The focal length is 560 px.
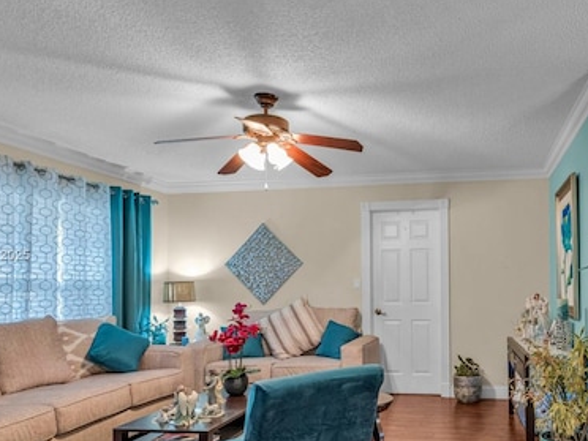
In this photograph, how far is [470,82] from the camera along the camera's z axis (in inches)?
134

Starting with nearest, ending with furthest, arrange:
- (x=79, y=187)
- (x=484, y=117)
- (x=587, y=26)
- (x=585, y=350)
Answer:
1. (x=587, y=26)
2. (x=585, y=350)
3. (x=484, y=117)
4. (x=79, y=187)

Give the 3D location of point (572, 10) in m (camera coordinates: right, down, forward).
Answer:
(1.25, -0.94, 2.50)

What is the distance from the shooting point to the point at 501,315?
585 cm

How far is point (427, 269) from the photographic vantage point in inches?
243

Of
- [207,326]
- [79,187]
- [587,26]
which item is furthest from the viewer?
[207,326]

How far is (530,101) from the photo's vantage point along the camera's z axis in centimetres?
374

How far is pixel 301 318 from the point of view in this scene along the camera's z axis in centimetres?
598

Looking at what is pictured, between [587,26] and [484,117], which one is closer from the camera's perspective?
[587,26]

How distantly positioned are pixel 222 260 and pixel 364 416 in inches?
180

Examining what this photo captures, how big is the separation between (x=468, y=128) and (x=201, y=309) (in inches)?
152

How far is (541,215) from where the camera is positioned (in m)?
5.86

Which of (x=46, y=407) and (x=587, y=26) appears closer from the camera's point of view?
(x=587, y=26)

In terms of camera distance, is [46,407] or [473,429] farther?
[473,429]

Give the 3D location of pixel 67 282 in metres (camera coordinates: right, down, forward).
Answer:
(-2.04, 0.57, 5.23)

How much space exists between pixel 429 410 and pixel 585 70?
3.40 m

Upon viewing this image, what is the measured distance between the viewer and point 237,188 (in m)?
6.76

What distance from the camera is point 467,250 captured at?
602 centimetres

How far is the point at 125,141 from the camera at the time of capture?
4.91 metres

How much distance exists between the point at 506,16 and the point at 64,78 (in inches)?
98.5

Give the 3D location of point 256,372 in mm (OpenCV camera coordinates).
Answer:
(-326, 1366, 5006)

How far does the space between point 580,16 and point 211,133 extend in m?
2.91

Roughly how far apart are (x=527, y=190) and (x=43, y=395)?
4.91m
